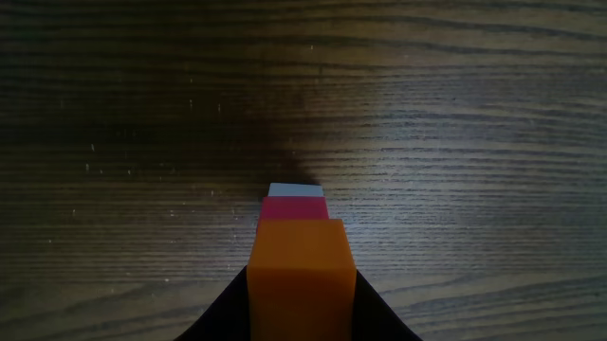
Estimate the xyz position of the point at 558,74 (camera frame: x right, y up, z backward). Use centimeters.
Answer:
(12.0, 4.4, -13.9)

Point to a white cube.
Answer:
(296,189)

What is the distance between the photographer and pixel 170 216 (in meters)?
0.160

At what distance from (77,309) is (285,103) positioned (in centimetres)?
17.0

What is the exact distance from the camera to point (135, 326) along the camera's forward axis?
18.2 centimetres

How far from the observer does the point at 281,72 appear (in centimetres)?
13.9

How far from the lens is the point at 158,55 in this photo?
5.39 inches

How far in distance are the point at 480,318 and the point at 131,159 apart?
21.5 cm

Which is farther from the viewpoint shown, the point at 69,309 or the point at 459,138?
the point at 69,309

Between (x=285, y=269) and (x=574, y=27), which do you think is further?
(x=574, y=27)

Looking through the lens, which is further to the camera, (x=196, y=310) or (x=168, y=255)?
(x=168, y=255)

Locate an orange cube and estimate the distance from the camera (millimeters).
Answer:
(303,265), 77 millimeters

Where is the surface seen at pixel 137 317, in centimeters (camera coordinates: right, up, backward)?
(-9.4, -8.7, -18.0)

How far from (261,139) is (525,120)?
0.127m

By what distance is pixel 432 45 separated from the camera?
13.5 centimetres

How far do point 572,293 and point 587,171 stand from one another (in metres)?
0.075

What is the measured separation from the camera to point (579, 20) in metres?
0.133

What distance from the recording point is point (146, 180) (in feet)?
0.505

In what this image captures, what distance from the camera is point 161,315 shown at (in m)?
0.180
